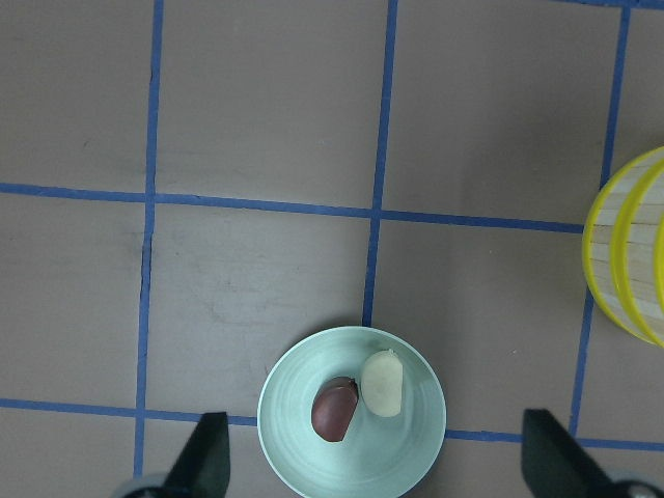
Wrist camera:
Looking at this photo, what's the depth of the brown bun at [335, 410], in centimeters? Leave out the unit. 49.1
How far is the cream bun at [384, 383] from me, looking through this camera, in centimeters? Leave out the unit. 50.6
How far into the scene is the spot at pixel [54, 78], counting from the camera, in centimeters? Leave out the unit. 49.1
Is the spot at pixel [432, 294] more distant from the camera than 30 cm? Yes.
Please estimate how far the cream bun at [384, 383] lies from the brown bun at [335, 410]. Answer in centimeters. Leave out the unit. 5.8
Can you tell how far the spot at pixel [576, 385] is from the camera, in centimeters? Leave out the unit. 54.6
